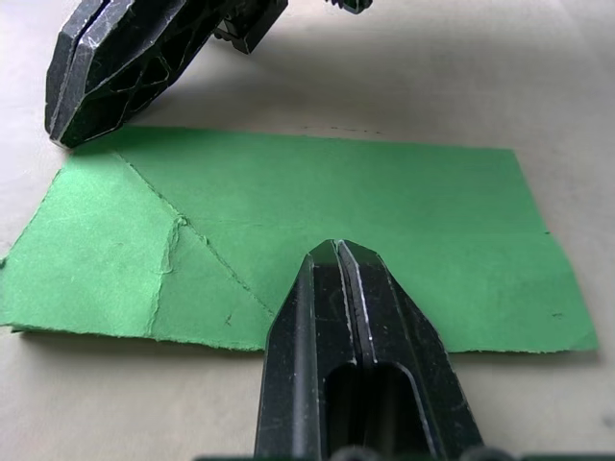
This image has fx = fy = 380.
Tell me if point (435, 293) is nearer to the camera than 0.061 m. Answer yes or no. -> no
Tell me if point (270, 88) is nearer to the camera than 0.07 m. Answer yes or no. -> no
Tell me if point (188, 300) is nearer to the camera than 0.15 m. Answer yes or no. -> yes
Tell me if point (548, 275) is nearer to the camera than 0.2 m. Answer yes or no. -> yes
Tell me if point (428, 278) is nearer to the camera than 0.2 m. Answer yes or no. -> yes
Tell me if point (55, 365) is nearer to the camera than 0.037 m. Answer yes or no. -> no
